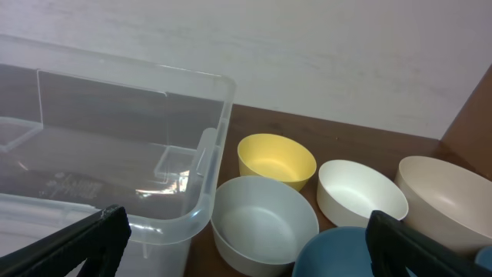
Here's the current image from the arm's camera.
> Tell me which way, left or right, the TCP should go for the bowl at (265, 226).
right
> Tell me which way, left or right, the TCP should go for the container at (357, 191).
right
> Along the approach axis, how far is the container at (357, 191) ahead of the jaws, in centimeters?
24.4
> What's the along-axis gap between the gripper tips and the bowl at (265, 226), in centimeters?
15.9
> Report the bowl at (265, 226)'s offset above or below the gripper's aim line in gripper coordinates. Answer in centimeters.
down: 15.3
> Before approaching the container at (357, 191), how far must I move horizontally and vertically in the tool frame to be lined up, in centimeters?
right: 17.5, down: 16.5
